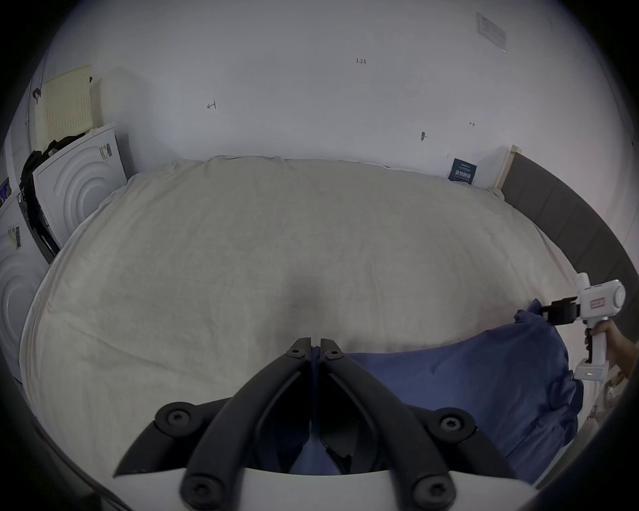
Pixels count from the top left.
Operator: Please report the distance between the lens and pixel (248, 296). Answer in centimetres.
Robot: It's 25.7 cm away.
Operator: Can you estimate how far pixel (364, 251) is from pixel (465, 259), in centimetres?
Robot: About 24.1 cm.
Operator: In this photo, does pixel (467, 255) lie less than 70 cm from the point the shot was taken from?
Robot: yes
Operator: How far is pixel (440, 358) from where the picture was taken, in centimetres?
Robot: 20.1 cm.
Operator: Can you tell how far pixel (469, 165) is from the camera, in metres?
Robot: Close to 0.784 m.
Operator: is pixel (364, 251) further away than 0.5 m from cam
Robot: no
